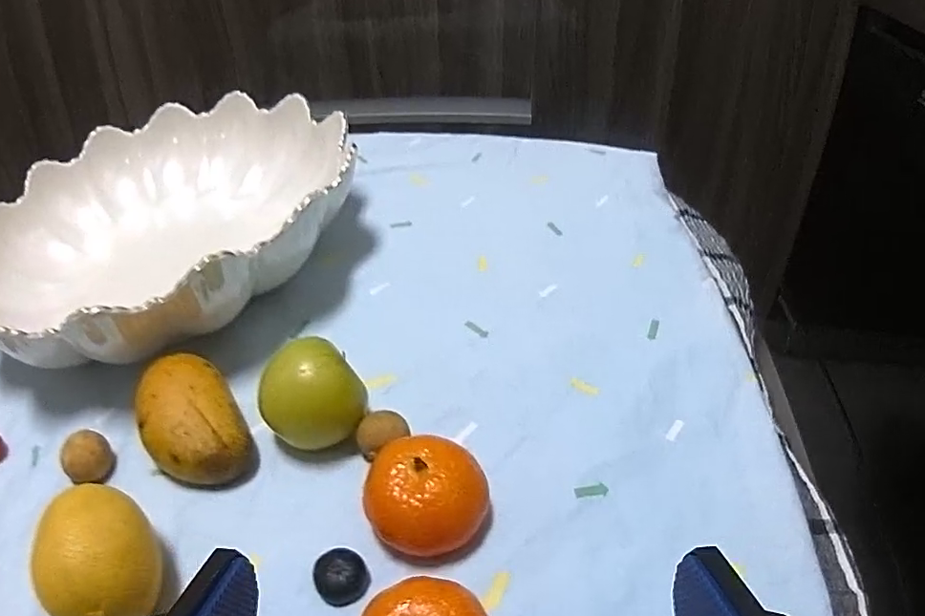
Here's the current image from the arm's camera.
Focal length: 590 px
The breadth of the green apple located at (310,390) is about 4 cm.
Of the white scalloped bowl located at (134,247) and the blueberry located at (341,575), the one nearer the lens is the blueberry.
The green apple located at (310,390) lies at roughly 23 cm from the camera.
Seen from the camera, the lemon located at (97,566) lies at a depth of 17 cm.
